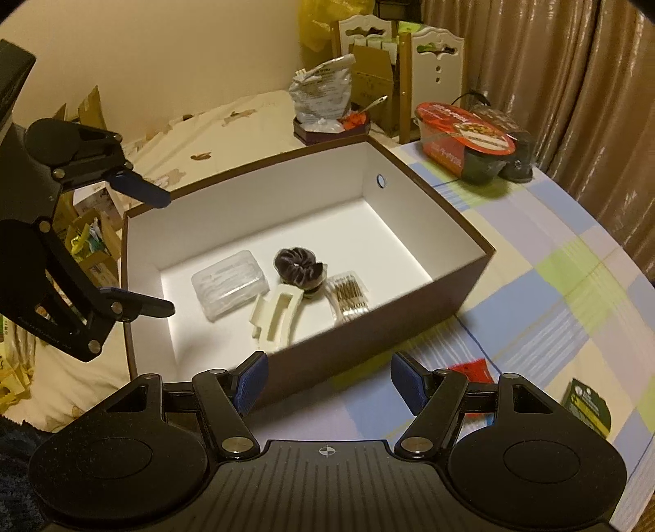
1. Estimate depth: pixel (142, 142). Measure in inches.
about 50.4 in
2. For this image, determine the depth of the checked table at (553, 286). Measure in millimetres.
about 364 mm
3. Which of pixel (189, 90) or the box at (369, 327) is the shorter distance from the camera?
the box at (369, 327)
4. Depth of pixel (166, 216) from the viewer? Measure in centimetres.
about 34.0 cm
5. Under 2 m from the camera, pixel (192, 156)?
yes
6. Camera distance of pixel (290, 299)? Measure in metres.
about 0.350 m
